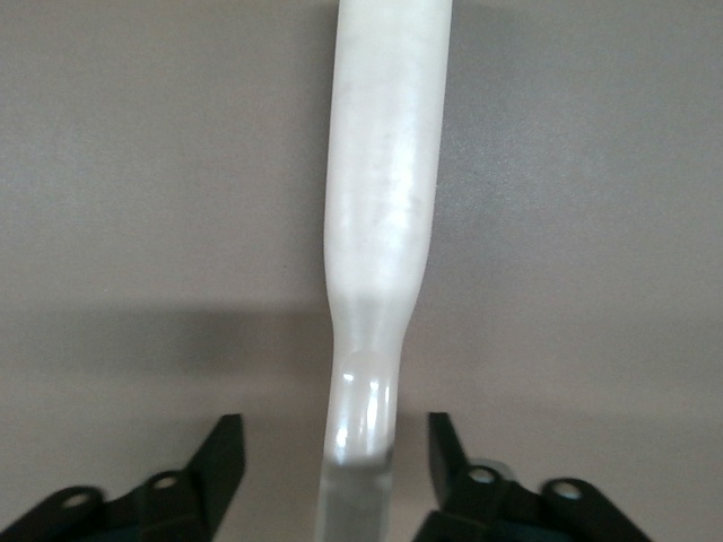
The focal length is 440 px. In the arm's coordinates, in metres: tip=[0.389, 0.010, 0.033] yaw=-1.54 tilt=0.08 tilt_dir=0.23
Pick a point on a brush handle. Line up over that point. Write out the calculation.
Brush handle: at (377, 226)
Where the gripper would land: (335, 431)
Error right in the picture ≈ 0.017 m
Error up in the picture ≈ 0.077 m
Picture right, in the arm's axes = (cos(yaw), sin(yaw)) = (cos(-1.54), sin(-1.54)) = (0.031, -1.000)
Picture up, in the arm's axes = (-sin(yaw), cos(yaw)) = (1.000, 0.031)
Move = error right * picture right + error up * picture up = 0.017 * (0.031, -1.000) + 0.077 * (1.000, 0.031) = (0.078, -0.015) m
Target = tip + move = (0.389, 0.010) + (0.078, -0.015) = (0.467, -0.005) m
Distance to move = sqrt(0.078^2 + (-0.015)^2) = 0.079 m
Already lined up (within 0.02 m)? 0.079 >= 0.02, so no
